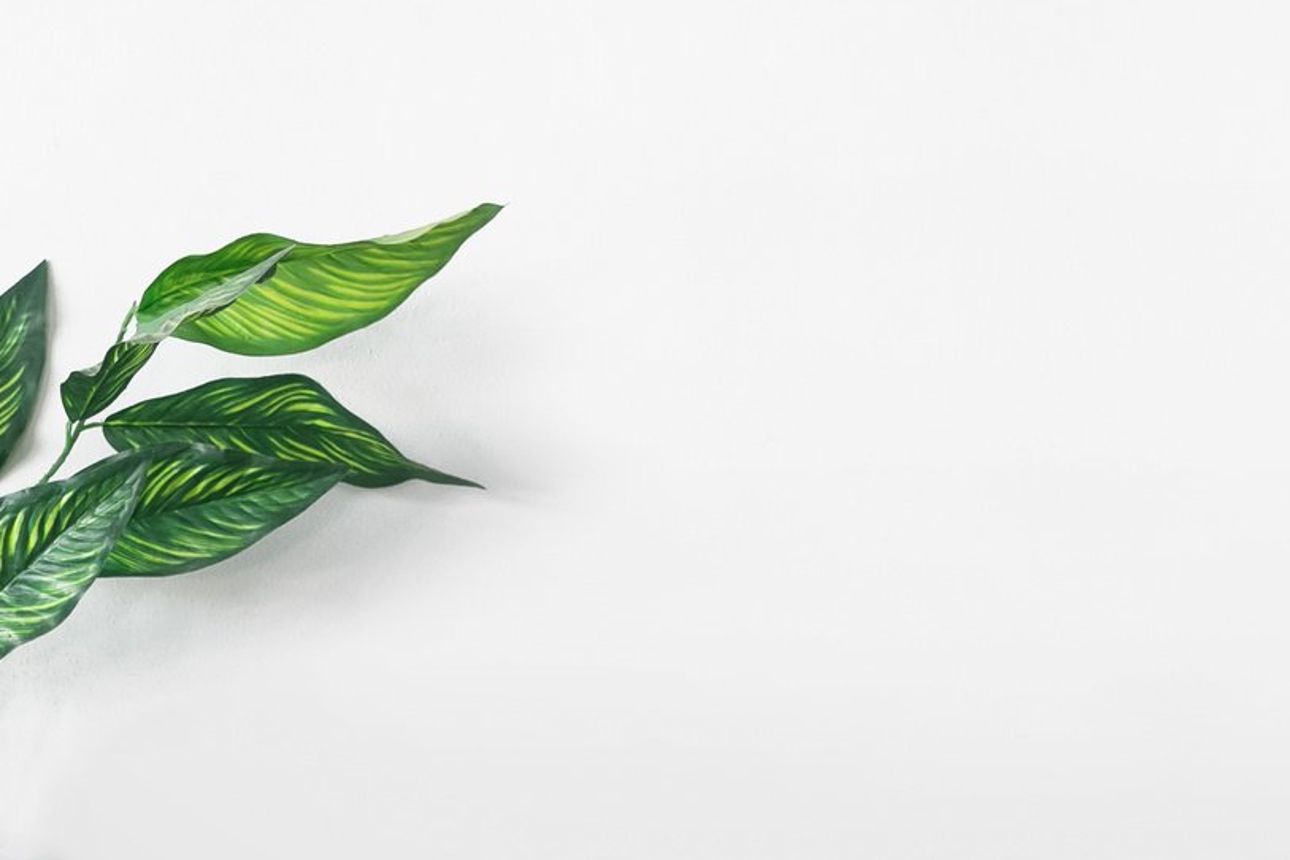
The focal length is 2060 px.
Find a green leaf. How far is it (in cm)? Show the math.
Pixel: (272, 427)
Edge pixels: (110, 414), (476, 486)
Span in pixels = √((476 - 110)² + (486 - 414)²) = 373 px
True span ≈ 22.0 cm
Distance from the camera = focal length · true span / span in pixels = 2060 · 22.0 / 373 = 121.5 cm
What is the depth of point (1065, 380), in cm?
124.6
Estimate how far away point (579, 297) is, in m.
1.26
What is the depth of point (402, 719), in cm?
125.8
